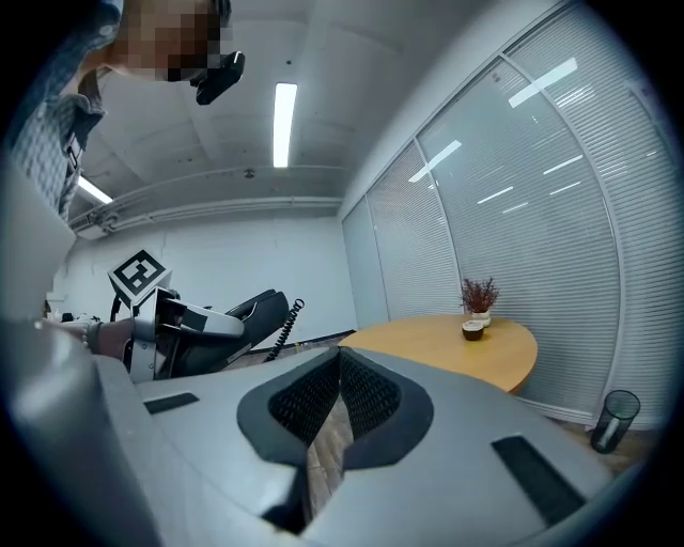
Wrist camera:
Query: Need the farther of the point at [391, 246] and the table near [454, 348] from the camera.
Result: the point at [391, 246]
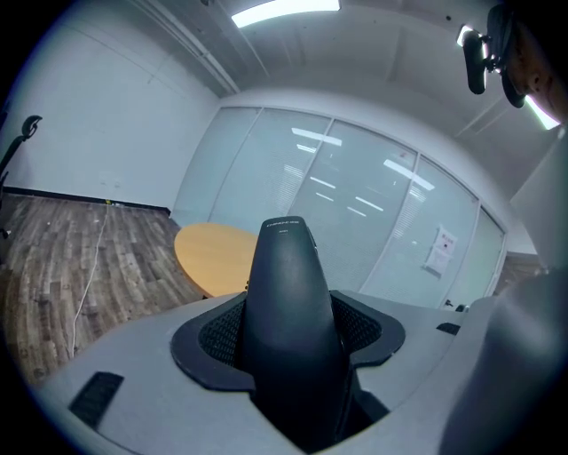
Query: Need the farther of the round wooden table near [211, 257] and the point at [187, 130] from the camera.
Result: the point at [187, 130]
